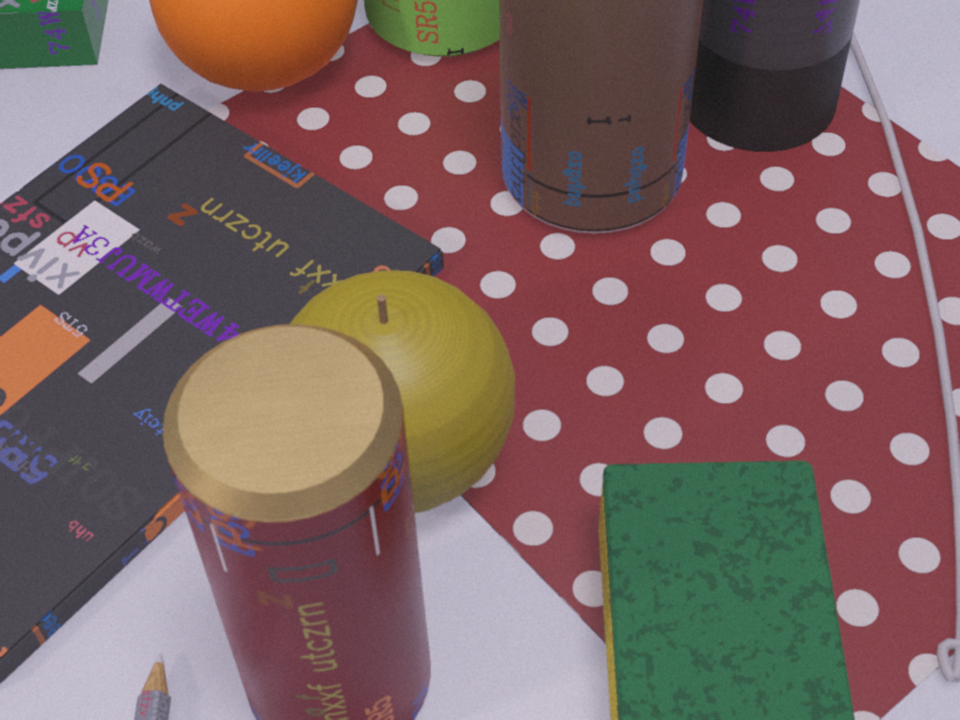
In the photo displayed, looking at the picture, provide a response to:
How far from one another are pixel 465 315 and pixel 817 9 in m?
0.175

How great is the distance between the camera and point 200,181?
548 millimetres

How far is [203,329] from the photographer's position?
506 millimetres

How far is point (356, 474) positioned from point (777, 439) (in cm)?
20.2

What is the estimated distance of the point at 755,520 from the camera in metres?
0.426

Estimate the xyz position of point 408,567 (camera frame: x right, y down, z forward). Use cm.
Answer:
(-1.7, 5.0, 37.0)

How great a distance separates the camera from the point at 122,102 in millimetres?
591

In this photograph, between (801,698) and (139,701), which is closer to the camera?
(801,698)

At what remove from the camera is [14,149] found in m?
0.576

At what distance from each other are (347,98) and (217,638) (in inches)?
9.11

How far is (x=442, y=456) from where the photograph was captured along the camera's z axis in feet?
1.407

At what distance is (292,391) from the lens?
1.100 ft

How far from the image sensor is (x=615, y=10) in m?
0.457

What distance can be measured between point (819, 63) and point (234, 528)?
30.5cm

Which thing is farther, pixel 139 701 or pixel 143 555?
pixel 143 555

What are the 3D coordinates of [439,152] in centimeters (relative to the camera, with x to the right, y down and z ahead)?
(-1.5, -7.8, 56.8)

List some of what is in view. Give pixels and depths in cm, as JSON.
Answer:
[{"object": "can", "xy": [305, 521], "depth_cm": 32.2}]

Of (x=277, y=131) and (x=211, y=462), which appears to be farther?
(x=277, y=131)
